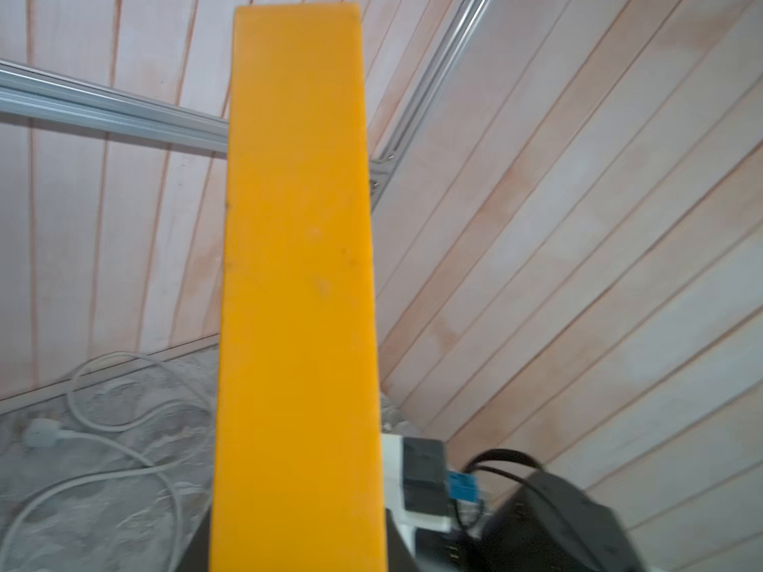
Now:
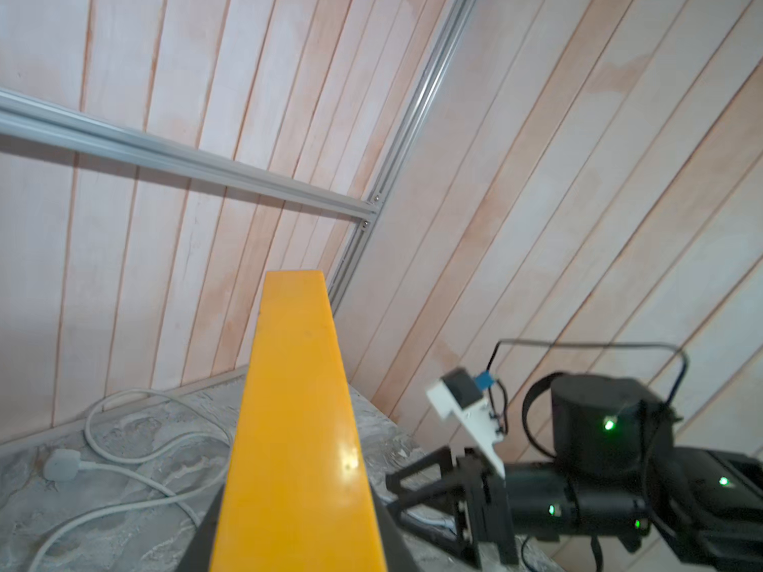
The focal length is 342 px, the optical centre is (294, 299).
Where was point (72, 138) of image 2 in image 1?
[14, 100]
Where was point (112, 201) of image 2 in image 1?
[80, 164]
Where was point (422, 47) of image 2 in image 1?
out of view
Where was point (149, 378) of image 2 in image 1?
[136, 340]
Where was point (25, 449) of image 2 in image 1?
[7, 413]
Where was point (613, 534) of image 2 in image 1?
moved
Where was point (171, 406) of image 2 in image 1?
[156, 371]
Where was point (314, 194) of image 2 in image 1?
hidden
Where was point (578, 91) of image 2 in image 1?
[645, 44]
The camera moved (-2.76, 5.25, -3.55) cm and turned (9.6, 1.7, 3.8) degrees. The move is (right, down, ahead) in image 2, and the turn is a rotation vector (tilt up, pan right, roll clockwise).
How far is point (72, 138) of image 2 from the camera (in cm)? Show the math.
In image 1: (14, 100)
Lens distortion: small, but non-square pixels can throw off triangulation
Depth by eye ≈ 30.2 cm
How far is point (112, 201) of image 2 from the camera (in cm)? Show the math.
In image 1: (80, 164)
Lens distortion: small, but non-square pixels can throw off triangulation
Depth by eye ≈ 39.8 cm
